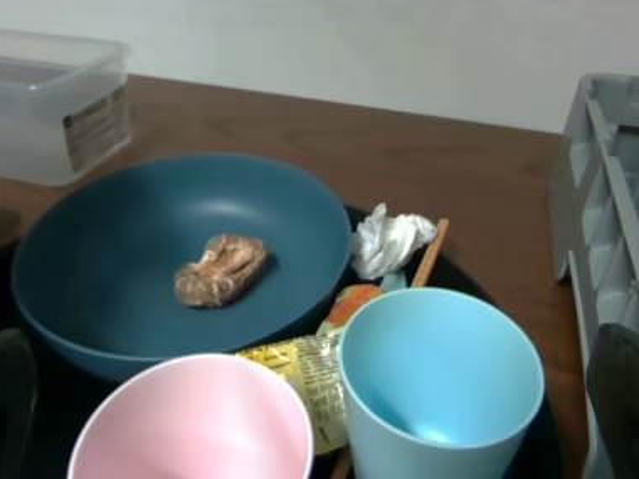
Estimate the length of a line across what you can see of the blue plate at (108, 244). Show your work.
Real span ≈ 19.5 cm
Opposite edges: (18, 302), (348, 215)
Span in the image = √((348 − 18)² + (302 − 215)²) = 341 px
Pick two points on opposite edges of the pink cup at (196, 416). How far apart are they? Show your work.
Real span ≈ 7.3 cm
Opposite edges: (93, 416), (306, 416)
Span in the image = 306 − 93 = 213 px
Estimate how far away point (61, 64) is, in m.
0.55
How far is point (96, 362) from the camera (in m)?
0.26
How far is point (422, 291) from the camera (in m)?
0.24
